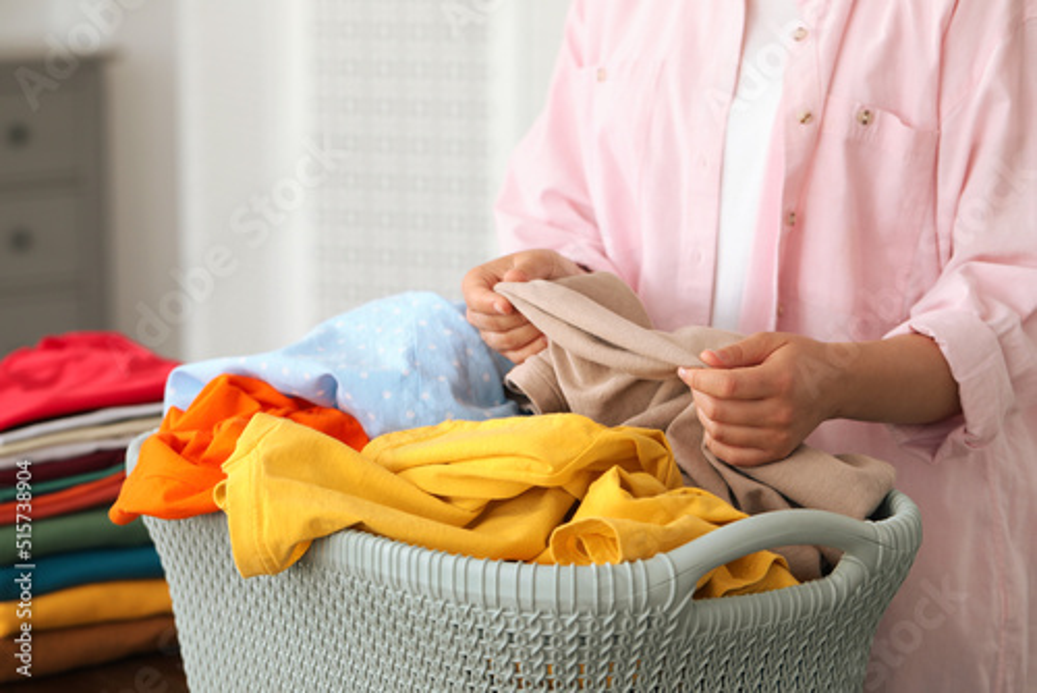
Who's farther from the camera here, the yellow garment at pixel (467, 492) or the blue cloth with white dots at pixel (378, 368)?
blue cloth with white dots
What's the end-to-end length of the pile of laundry at pixel (478, 442) (centimeters)? Roughly is fine. Leave out the unit.
49
What's the distance from my viewpoint to the beige garment at pixel (654, 397) (centimeters)? Roughly is fine. Leave out the unit.
129
